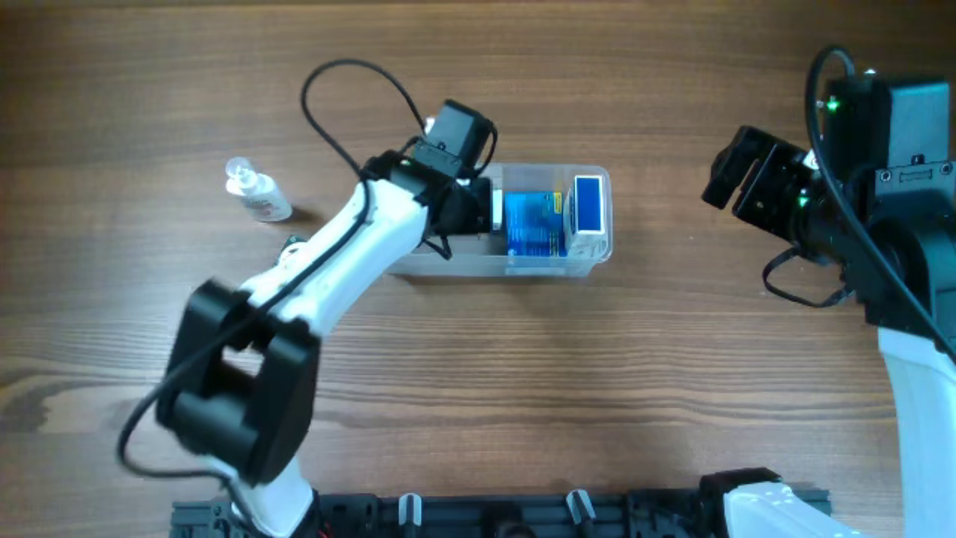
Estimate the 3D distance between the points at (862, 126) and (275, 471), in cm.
44.4
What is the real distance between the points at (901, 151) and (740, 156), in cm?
15.2
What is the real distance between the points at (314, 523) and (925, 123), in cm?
63.2
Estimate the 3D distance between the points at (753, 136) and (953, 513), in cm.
28.9
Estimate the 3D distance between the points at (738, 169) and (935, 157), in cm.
15.8
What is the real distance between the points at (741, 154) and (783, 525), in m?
0.315
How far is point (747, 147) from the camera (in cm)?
53.3
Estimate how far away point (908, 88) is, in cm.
38.1
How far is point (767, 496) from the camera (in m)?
0.646
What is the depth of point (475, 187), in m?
0.776
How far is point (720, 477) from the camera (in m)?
0.711
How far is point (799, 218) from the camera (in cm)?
48.3
